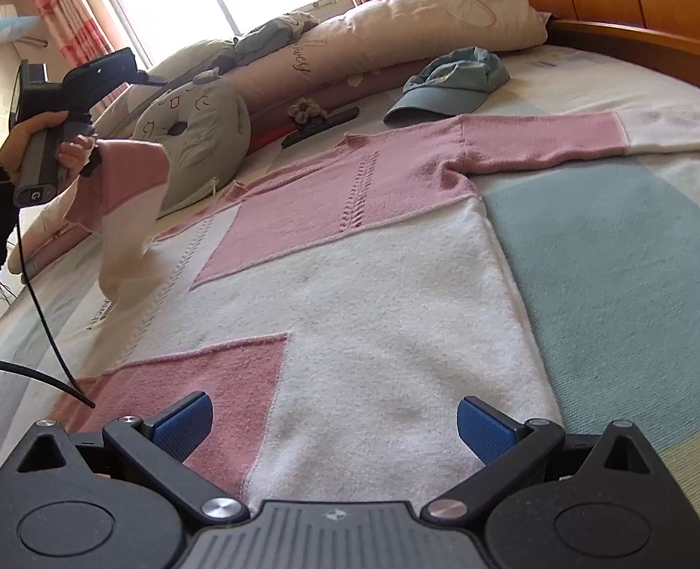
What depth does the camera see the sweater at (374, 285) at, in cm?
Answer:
Depth: 25.5 centimeters.
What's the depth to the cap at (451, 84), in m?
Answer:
Around 0.514 meters.
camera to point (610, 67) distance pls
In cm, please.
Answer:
Point (610, 67) sits about 48.0 centimeters away.
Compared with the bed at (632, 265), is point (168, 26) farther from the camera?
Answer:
yes
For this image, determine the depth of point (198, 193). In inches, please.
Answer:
About 25.7 inches from the camera.
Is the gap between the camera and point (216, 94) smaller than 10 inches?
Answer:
no
